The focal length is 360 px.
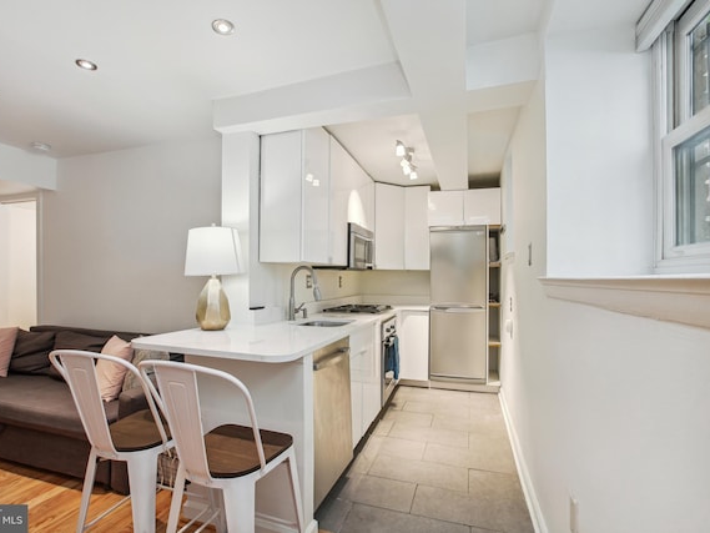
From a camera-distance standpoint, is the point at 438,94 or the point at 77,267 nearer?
the point at 438,94

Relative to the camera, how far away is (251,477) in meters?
1.29

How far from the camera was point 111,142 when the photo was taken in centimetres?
305

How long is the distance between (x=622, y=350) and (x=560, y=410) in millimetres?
663

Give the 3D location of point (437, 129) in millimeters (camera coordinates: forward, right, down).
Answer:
(2358, 526, -884)

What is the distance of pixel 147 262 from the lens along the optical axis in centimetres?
310

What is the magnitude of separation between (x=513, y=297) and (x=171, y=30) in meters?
2.78

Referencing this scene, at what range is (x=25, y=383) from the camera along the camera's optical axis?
2.57 metres

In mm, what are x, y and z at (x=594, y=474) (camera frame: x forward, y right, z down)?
(1103, 707, 618)

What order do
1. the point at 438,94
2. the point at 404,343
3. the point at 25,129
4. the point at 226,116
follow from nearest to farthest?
the point at 438,94 < the point at 226,116 < the point at 25,129 < the point at 404,343

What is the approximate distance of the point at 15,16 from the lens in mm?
1533

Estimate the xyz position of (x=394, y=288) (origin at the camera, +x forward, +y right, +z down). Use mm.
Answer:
(4893, 527, 303)

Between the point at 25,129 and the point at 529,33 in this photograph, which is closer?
the point at 529,33

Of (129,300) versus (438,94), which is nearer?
(438,94)

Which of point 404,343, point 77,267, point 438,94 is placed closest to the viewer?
point 438,94

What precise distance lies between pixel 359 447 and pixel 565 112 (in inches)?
93.9

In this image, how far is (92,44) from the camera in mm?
1732

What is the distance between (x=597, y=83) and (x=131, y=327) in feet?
11.9

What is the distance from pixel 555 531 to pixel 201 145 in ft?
10.8

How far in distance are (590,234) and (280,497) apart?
1.76 meters

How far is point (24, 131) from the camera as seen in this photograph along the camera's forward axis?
2804 millimetres

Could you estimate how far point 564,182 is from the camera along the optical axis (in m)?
1.47

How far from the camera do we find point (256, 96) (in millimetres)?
2228
